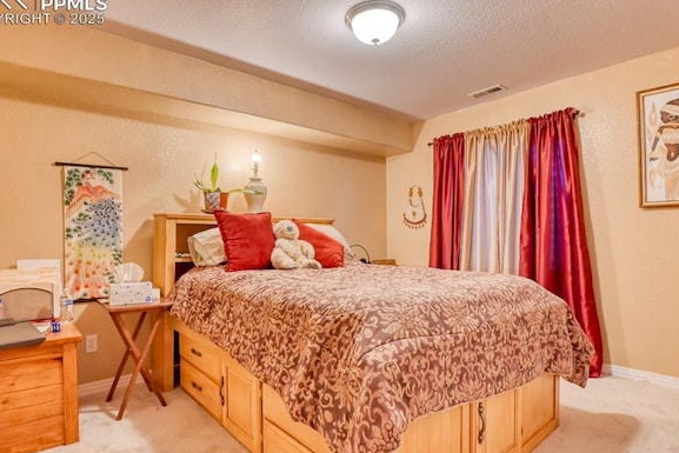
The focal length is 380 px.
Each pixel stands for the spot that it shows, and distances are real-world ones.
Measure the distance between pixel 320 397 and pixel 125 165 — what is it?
7.71 feet

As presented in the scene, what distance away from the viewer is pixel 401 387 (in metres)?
1.18

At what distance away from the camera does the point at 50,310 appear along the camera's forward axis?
2.14 m

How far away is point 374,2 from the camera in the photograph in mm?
2077

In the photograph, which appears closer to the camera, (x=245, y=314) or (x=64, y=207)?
(x=245, y=314)

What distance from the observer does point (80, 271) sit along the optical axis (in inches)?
101

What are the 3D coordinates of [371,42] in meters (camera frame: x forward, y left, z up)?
(2.27, -0.19, 1.08)

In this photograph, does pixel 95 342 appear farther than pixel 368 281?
Yes

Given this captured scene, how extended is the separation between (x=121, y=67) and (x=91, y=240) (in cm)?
116

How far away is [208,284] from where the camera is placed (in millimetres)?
2262

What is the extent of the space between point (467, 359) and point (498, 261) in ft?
7.63

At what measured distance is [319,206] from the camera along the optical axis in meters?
4.01

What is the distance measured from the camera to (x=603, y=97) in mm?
2986

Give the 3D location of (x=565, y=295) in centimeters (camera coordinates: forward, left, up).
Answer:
(301, -177, -55)

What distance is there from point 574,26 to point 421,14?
3.16 feet

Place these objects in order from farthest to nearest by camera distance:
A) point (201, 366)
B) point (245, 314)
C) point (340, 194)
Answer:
point (340, 194) > point (201, 366) > point (245, 314)

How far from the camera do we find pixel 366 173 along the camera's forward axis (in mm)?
4463

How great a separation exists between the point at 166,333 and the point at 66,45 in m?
1.89

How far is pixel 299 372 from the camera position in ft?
4.41

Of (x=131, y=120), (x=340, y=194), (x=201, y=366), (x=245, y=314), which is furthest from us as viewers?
(x=340, y=194)

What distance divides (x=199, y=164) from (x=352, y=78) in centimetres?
143

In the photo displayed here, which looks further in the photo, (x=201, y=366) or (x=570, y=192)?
(x=570, y=192)

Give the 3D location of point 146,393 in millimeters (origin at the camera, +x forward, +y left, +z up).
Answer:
(2532, 1293, -1120)
